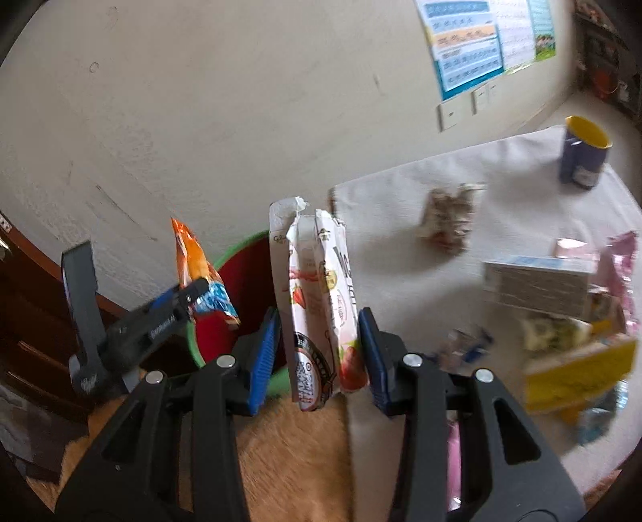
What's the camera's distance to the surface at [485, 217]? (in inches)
Its depth is about 10.1 inches.
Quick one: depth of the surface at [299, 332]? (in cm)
I'd estimate 9.5 centimetres.
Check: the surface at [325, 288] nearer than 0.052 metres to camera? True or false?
false
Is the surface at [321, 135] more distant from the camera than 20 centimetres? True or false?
true
